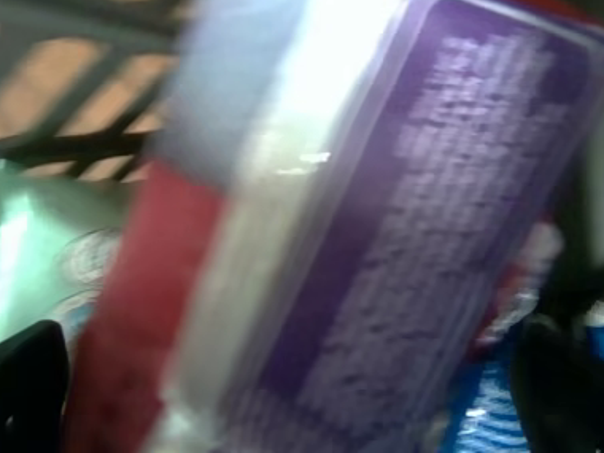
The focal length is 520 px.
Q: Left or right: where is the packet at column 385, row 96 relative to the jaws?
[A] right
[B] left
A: A
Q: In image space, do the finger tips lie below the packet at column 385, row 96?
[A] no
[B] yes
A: B
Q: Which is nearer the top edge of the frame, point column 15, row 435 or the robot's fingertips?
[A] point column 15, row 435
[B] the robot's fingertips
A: B
